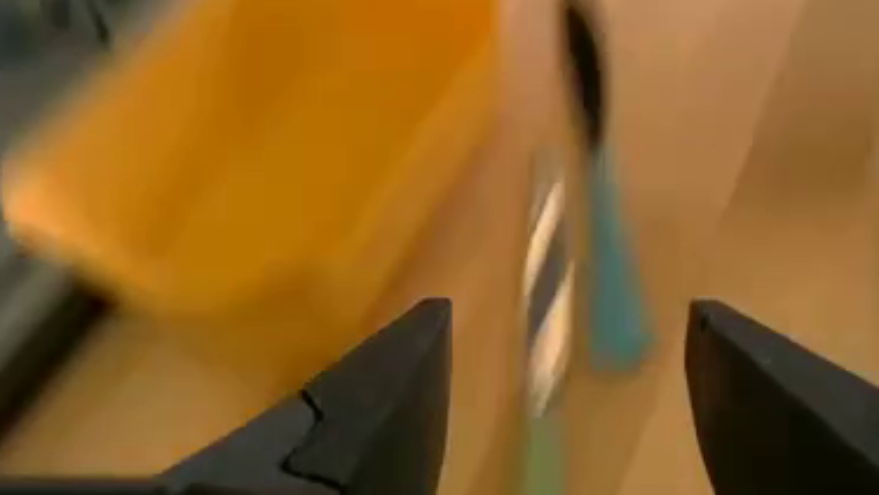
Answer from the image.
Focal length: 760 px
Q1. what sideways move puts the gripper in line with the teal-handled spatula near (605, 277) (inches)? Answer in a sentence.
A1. For the fingers to line up with the teal-handled spatula near (605, 277), the hand should shift 1.3 inches right.

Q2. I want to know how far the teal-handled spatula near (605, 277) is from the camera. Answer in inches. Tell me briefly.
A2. The depth of the teal-handled spatula near (605, 277) is 11.9 inches.

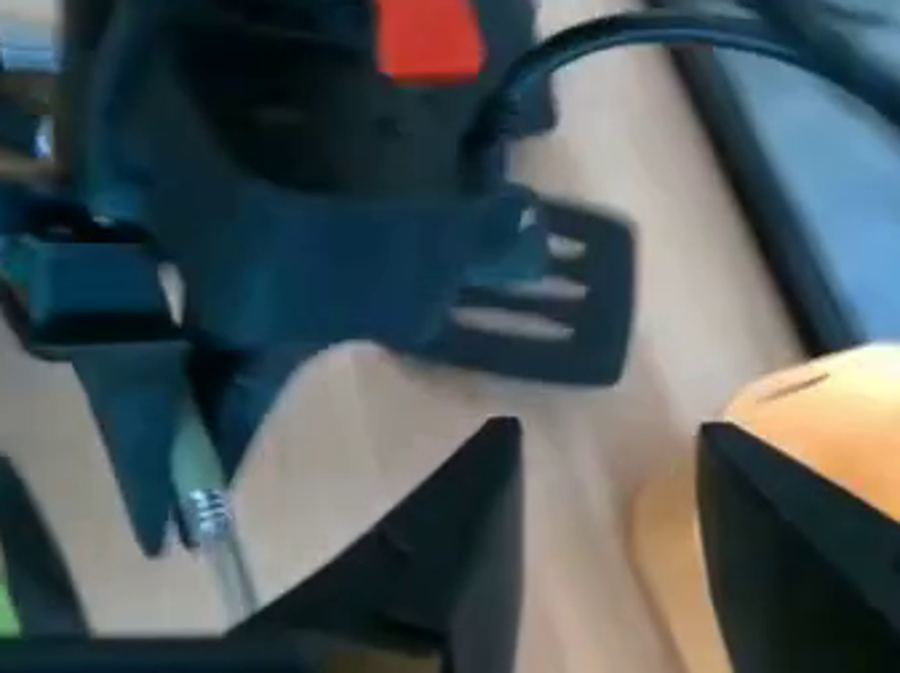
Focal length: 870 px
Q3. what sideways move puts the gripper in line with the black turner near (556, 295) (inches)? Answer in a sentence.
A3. For the fingers to line up with the black turner near (556, 295), the hand should shift 0.2 inches left.

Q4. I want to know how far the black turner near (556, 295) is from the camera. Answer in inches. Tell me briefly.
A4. The depth of the black turner near (556, 295) is 13.6 inches.

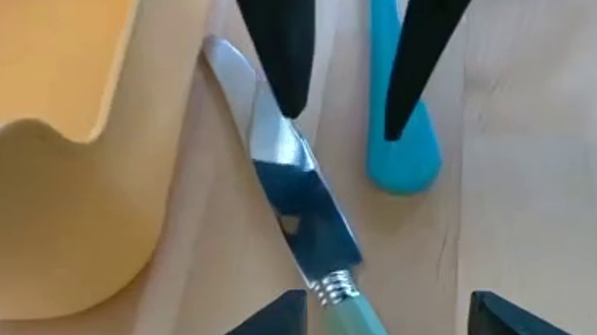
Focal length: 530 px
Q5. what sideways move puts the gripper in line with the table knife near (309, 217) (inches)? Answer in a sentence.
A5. For the fingers to line up with the table knife near (309, 217), the hand should shift 0.7 inches left.

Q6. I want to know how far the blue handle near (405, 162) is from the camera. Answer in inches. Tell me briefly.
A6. The depth of the blue handle near (405, 162) is 6.2 inches.

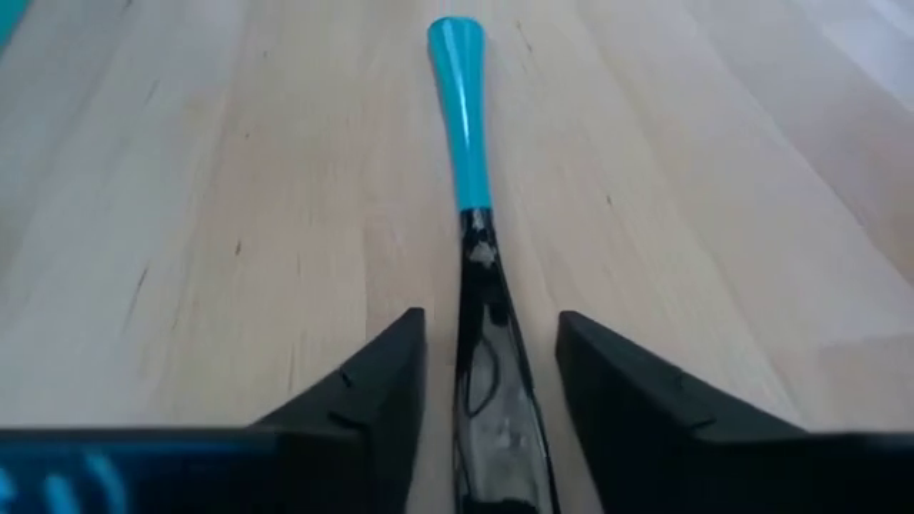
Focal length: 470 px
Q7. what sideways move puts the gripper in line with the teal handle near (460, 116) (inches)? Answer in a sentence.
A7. For the fingers to line up with the teal handle near (460, 116), the hand should shift 0.4 inches left.

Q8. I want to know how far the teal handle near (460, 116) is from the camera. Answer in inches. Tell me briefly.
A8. The depth of the teal handle near (460, 116) is 5.1 inches.

